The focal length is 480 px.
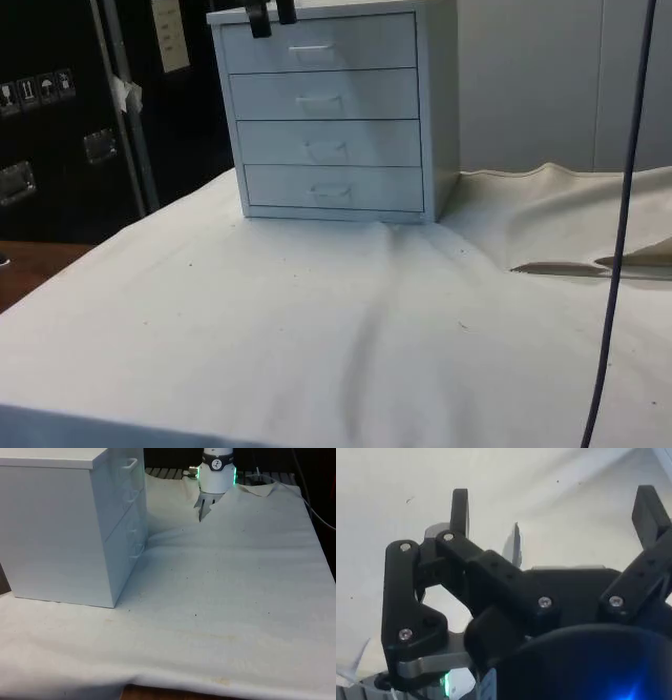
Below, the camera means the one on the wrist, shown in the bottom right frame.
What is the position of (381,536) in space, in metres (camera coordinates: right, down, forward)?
(-0.173, -0.053, 0.667)

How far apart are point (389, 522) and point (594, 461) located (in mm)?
284

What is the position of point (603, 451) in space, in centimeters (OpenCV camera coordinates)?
(12.5, -15.3, 60.3)

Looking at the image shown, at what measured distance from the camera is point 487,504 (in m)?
0.644

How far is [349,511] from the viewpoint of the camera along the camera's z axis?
633 millimetres

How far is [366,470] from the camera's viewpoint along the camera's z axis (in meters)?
0.592

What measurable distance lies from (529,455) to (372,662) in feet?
1.605

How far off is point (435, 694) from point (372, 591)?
0.255 metres

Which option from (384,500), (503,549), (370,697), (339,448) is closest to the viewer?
(339,448)

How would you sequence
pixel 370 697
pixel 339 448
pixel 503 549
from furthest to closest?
pixel 370 697 > pixel 503 549 > pixel 339 448

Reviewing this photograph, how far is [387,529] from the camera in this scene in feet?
2.167

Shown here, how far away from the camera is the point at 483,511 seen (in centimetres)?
65.2

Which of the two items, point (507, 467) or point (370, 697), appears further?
point (370, 697)

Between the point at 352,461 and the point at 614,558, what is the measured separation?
1.331ft

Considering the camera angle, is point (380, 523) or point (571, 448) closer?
point (571, 448)

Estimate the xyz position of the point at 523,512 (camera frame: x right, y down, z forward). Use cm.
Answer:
(2.7, -8.4, 66.0)

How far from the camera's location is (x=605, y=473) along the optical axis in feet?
2.054

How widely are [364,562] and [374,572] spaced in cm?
2.5

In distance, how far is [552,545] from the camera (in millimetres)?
709

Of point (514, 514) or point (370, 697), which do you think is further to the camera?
point (370, 697)

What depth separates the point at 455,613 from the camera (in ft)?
2.553

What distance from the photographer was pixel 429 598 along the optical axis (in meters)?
0.762

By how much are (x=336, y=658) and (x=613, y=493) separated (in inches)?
21.81
